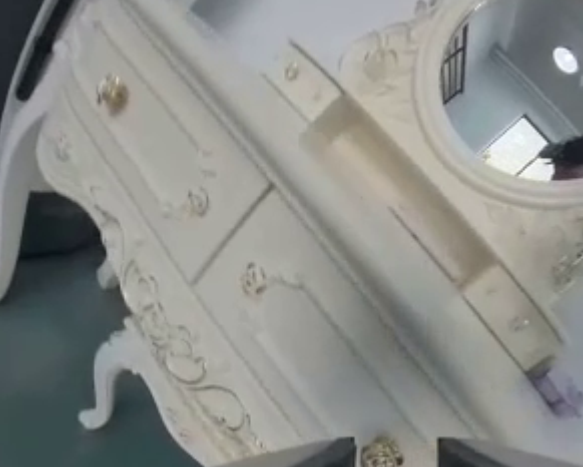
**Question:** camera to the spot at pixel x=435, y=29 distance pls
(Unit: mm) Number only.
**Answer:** 550

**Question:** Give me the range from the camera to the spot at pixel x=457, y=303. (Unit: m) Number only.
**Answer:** 0.403

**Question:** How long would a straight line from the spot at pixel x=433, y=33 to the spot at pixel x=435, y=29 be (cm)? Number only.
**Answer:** 1.1

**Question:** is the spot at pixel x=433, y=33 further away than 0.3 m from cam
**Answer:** yes

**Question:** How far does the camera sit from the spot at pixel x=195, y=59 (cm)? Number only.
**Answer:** 26.5

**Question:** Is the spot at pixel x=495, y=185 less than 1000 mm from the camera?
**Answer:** yes

